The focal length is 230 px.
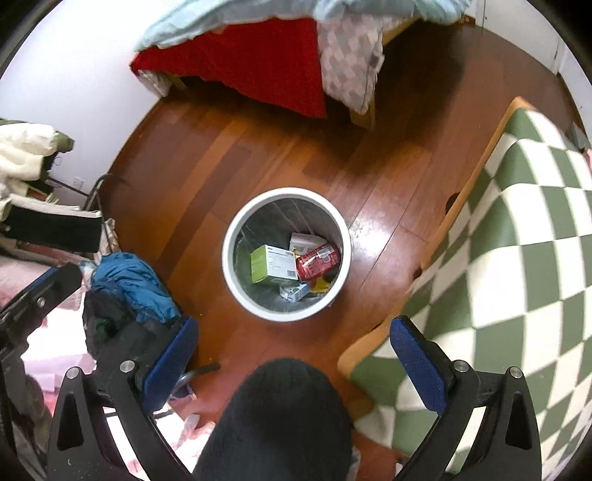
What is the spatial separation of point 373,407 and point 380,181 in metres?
0.614

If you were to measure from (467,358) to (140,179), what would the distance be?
1437mm

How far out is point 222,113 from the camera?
3.065 ft

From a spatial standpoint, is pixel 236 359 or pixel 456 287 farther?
pixel 236 359

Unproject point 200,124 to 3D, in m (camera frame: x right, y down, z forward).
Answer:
(-0.480, -0.643, 0.965)

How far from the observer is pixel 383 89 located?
713 mm

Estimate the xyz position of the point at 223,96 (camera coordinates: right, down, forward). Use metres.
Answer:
(-0.378, -0.823, 0.974)

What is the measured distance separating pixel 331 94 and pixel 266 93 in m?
0.287

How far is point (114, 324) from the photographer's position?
489 mm

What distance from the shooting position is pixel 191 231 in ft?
2.668

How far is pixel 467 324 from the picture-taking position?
0.530 ft

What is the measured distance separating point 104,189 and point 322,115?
1540 mm

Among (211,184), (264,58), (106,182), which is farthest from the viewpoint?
(106,182)

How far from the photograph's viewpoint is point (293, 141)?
0.770 metres

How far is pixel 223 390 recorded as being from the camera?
64.3 cm

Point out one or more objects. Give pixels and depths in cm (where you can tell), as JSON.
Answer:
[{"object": "green-and-white checked cloth", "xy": [518, 241]}, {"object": "green box", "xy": [272, 265], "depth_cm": 45.9}, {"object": "blue garment", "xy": [130, 285], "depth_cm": 62.5}, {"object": "red packet", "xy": [317, 261], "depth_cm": 51.1}]

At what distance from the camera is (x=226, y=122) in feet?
2.972

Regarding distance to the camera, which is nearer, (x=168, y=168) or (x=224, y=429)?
(x=224, y=429)
